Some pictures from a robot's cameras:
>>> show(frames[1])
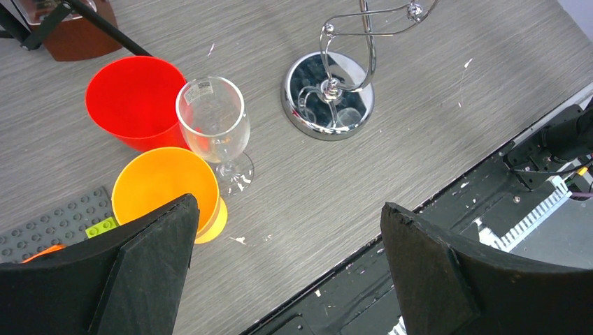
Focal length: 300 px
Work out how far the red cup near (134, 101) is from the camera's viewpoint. 31.3 cm
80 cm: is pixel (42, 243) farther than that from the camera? Nope
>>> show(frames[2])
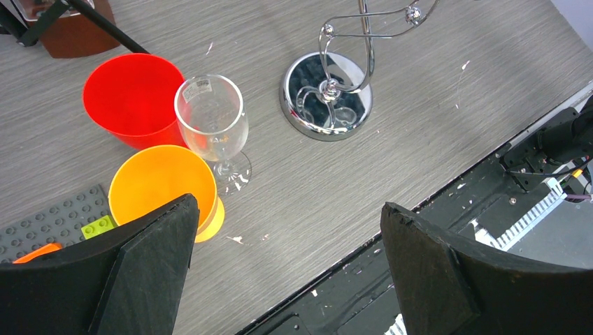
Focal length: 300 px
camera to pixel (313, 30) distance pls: 50.7 cm
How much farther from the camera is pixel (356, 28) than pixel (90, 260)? 45.3 cm
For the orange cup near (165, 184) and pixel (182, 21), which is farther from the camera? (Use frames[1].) Pixel (182, 21)
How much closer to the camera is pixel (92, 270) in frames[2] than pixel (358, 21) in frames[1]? 45.5 cm
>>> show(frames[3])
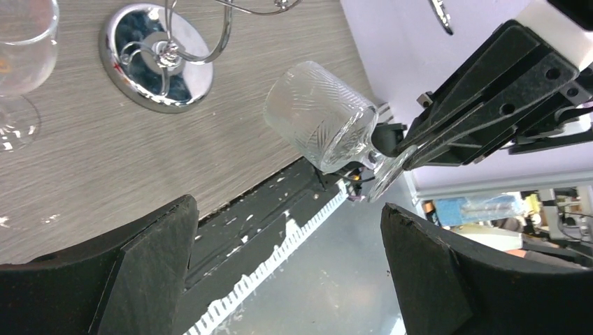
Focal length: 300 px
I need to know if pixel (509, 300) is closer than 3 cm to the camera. Nope
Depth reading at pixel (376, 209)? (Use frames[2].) 44.8 cm
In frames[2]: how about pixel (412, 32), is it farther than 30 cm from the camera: Yep
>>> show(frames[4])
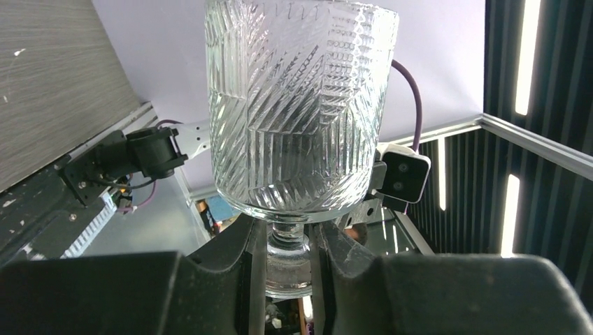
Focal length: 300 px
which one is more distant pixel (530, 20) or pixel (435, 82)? Pixel (530, 20)
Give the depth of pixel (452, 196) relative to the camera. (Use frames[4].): 353.3 cm
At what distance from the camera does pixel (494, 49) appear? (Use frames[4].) 236.4 cm
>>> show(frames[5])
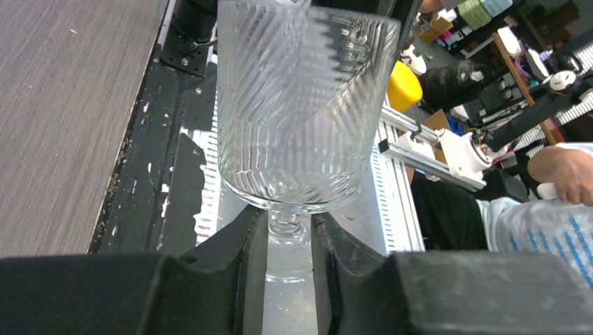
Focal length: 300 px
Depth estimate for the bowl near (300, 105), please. 9.1 cm
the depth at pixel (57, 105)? 36.1 cm
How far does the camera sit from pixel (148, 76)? 45.0 cm
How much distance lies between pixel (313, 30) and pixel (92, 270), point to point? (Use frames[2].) 51.3 cm
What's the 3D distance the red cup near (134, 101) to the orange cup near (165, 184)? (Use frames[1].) 9.6 cm
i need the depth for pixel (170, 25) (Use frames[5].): 50.8 cm
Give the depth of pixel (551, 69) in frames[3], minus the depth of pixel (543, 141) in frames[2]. -30.0 cm
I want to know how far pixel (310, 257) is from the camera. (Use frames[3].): 55.1 cm
